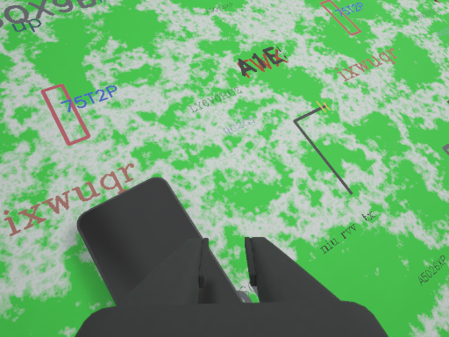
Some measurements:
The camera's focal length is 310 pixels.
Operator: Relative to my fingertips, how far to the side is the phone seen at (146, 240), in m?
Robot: 0.054 metres to the left
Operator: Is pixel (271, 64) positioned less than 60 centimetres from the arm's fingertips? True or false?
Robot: true
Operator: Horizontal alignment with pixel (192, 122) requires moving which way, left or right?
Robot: left
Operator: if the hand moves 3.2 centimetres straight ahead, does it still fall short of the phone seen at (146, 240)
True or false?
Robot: true
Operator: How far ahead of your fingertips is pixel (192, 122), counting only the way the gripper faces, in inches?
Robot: 5.8 inches
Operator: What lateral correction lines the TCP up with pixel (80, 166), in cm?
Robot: 11.0 centimetres to the left
